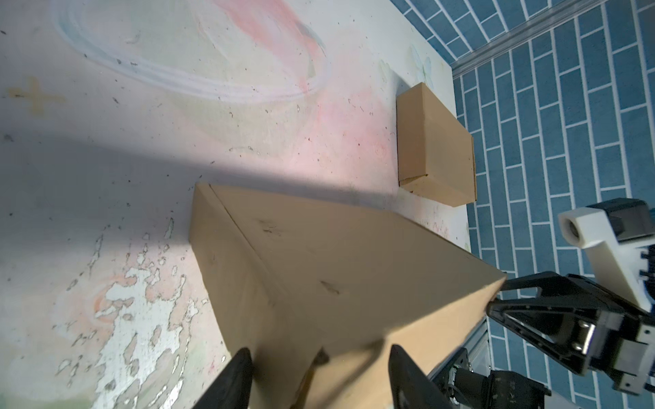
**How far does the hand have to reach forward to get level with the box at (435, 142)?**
Close to 38.6 centimetres.

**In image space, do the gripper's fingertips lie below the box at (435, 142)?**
Yes.

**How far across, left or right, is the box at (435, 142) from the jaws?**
Just about 22.6 centimetres right.

